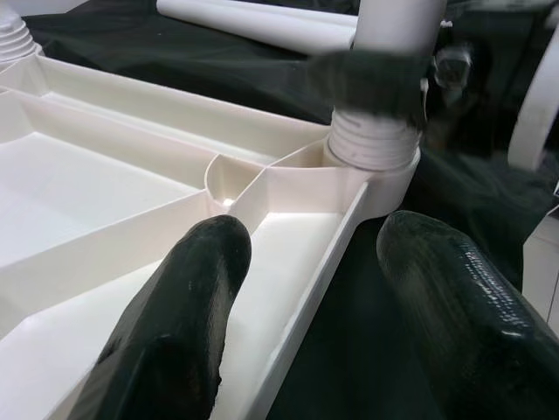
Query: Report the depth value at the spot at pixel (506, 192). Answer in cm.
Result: 26.2 cm
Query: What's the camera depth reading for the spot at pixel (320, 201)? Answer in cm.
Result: 22.5 cm
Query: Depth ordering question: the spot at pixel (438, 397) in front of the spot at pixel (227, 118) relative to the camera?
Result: yes
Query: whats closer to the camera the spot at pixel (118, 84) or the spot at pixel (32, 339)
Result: the spot at pixel (32, 339)
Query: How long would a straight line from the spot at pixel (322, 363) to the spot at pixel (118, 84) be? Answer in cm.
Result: 27.4 cm
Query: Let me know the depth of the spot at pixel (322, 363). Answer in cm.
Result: 16.6 cm
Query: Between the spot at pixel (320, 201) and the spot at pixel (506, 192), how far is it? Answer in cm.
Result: 14.8 cm
